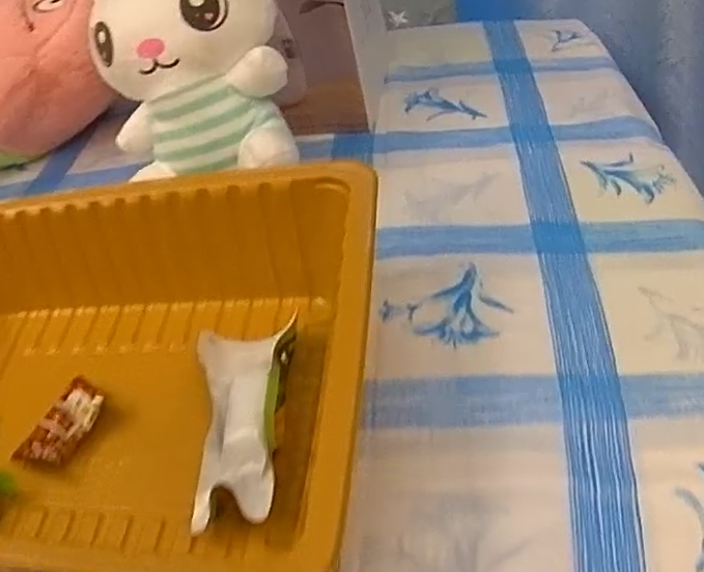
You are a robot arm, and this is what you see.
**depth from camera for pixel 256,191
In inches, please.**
Depth: 14.6 inches.

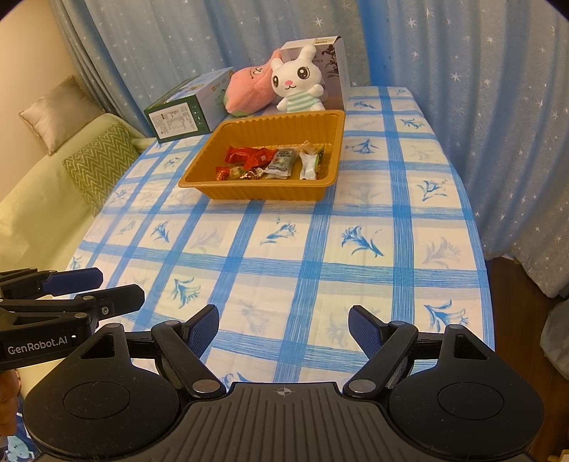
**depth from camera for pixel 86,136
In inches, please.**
Depth: 42.9 inches.

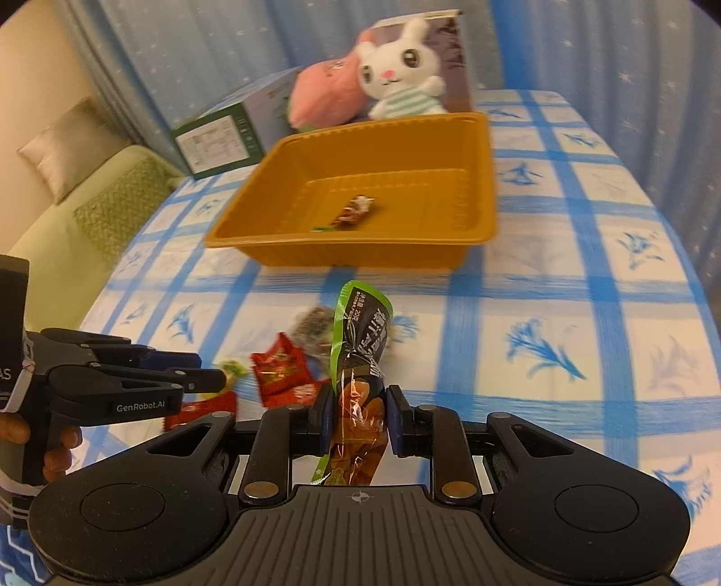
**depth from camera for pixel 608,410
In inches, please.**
Depth: 6.8 inches.

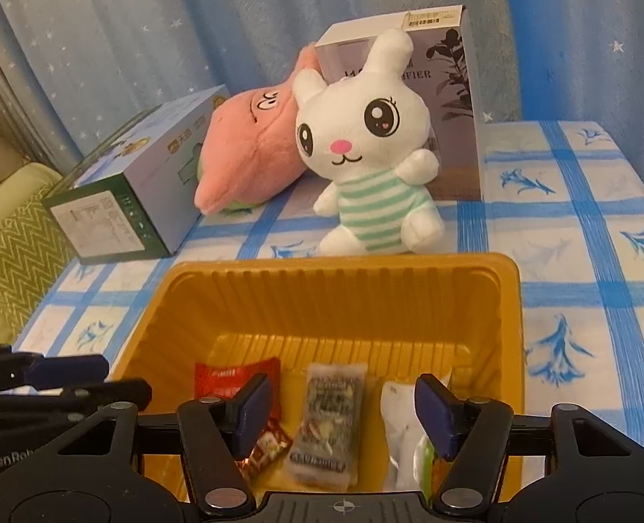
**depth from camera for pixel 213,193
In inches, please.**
Depth: 16.3 inches.

